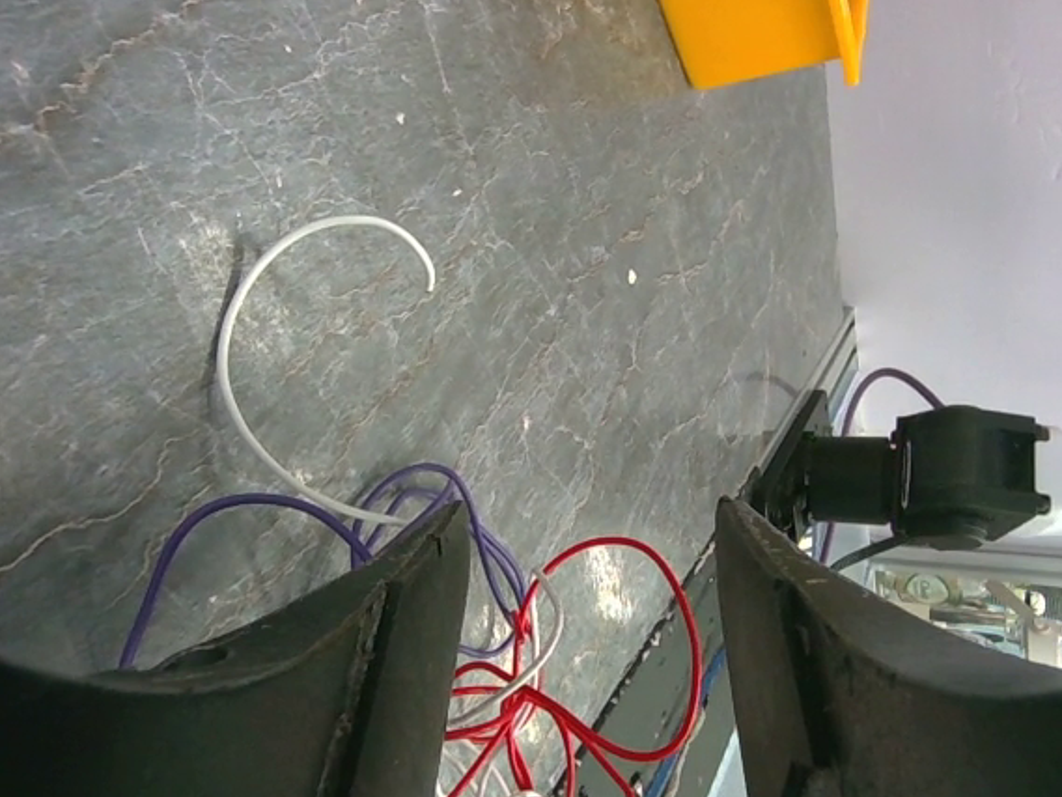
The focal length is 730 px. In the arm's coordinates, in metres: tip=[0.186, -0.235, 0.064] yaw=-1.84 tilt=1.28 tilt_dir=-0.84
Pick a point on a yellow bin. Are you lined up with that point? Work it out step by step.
Yellow bin: pixel (741, 28)
Spot straight below the gripper: (375, 517)
Error right in the picture ≈ 0.172 m
Error up in the picture ≈ 0.208 m
Picture right, in the arm's axes = (cos(yaw), sin(yaw)) = (cos(-1.84), sin(-1.84)) = (-0.266, -0.964)
Picture up, in the arm's axes = (-sin(yaw), cos(yaw)) = (0.964, -0.266)
Move = error right * picture right + error up * picture up = 0.172 * (-0.266, -0.964) + 0.208 * (0.964, -0.266) = (0.155, -0.221) m
Goal = tip + move = (0.186, -0.235) + (0.155, -0.221) = (0.341, -0.456) m
Distance to move = sqrt(0.155^2 + (-0.221)^2) = 0.270 m
Lined up (within 0.02 m)? 0.270 >= 0.02, so no
